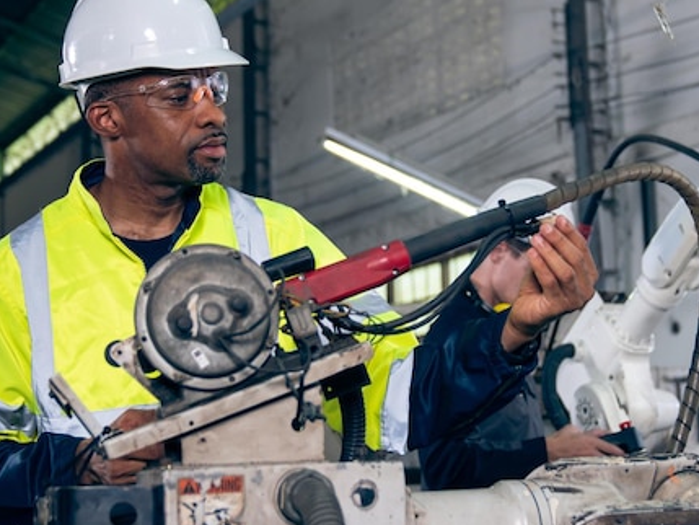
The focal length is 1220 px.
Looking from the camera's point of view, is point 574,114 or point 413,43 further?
point 413,43

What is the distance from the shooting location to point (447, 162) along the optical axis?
261 inches

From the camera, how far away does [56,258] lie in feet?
5.69

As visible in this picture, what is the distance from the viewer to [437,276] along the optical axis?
637 cm

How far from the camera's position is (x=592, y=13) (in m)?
5.68

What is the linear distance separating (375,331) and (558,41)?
4.66 m

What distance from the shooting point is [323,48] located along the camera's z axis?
8009mm

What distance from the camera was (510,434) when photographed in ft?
8.59

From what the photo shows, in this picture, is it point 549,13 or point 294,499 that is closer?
point 294,499

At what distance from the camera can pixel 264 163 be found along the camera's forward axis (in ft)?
28.5

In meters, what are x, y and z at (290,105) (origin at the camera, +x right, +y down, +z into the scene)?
(-0.40, -1.08, 8.42)

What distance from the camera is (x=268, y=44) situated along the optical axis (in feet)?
28.7

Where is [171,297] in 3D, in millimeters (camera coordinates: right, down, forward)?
(-172, 34, 1199)

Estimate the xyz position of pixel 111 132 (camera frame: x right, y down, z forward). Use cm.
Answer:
(-35, -19, 180)

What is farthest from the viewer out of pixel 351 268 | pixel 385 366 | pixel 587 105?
pixel 587 105

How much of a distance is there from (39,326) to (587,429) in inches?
68.6

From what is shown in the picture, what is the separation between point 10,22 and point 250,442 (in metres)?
9.48

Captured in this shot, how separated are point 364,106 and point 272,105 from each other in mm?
1379

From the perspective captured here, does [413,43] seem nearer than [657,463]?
No

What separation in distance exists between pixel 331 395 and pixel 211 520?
27cm

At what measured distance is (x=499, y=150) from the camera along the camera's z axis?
6.23 meters

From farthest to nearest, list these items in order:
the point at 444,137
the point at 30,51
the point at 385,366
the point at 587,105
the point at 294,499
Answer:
the point at 30,51, the point at 444,137, the point at 587,105, the point at 385,366, the point at 294,499

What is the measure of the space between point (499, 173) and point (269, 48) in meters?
3.04
